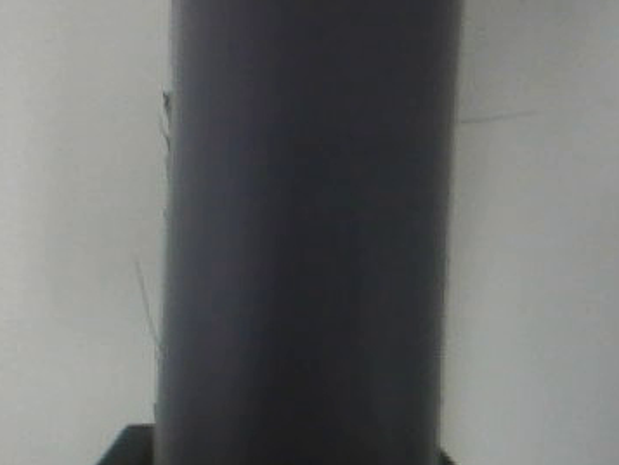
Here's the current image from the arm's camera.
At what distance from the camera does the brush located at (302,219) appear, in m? Looks like 0.083 m.
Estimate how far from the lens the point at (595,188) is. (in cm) It's 21.2 cm away.
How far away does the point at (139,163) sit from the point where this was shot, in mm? 195 mm, roughly.
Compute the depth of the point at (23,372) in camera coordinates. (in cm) It's 20.0 cm away.
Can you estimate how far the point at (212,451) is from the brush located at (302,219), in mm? approx 25 mm
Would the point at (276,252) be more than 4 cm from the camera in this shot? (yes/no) Yes
